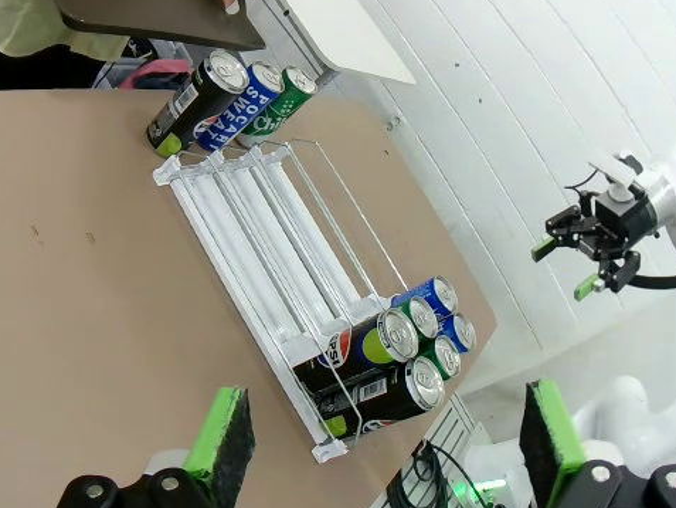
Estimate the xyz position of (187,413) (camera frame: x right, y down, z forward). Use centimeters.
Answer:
(-13.9, 15.1, 45.4)

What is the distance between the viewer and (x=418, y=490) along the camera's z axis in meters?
0.861

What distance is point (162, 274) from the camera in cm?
50.5

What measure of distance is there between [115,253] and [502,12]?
1.800 meters

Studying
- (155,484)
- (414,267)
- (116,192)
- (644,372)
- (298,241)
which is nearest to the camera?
(155,484)

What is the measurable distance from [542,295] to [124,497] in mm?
2040

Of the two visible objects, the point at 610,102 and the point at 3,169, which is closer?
the point at 3,169

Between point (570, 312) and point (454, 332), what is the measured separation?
1487 millimetres

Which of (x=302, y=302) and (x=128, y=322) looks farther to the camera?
(x=302, y=302)

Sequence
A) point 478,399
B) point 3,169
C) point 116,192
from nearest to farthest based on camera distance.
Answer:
point 3,169, point 116,192, point 478,399

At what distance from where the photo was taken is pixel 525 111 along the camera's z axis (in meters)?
1.815

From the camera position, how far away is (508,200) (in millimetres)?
1938

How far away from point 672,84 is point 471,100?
79.9cm

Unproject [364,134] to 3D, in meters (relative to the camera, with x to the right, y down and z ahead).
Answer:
(0.057, -0.247, 1.045)

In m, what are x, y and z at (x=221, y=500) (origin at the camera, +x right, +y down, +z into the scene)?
(-0.025, 0.055, 0.103)

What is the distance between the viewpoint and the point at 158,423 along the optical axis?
1.394ft

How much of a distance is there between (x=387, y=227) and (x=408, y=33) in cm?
137.8

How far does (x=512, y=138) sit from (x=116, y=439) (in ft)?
5.931

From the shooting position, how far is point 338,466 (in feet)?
1.852

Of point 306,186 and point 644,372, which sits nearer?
point 306,186

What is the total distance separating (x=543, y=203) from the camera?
6.093 feet

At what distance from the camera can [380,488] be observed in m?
0.596

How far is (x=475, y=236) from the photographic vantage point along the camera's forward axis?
2.047m
